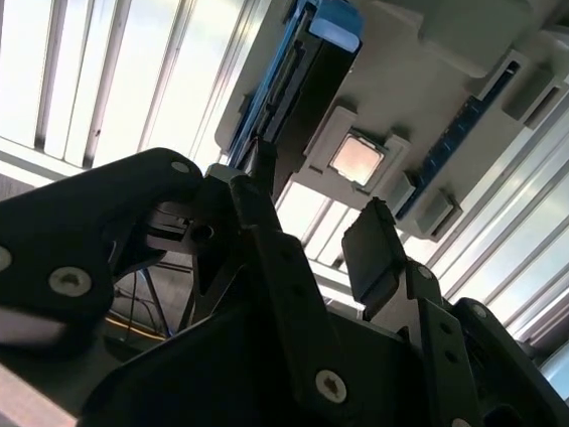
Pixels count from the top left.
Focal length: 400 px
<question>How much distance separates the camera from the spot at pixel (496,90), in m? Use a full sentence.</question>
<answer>The spot at pixel (496,90) sits 0.260 m from the camera.</answer>
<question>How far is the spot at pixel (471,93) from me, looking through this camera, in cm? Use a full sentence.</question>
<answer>The distance between the lens and the spot at pixel (471,93) is 27.4 cm.</answer>
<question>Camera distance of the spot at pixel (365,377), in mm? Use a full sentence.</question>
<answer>The spot at pixel (365,377) sits 78 mm from the camera.</answer>
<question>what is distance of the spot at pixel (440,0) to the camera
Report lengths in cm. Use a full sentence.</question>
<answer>Relative to the camera, the spot at pixel (440,0) sits at a depth of 14.2 cm.</answer>
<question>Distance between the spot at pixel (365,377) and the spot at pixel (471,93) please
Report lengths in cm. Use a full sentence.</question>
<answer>The spot at pixel (471,93) lies at a distance from the spot at pixel (365,377) of about 25.5 cm.</answer>
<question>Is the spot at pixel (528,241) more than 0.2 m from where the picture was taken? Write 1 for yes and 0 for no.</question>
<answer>1</answer>
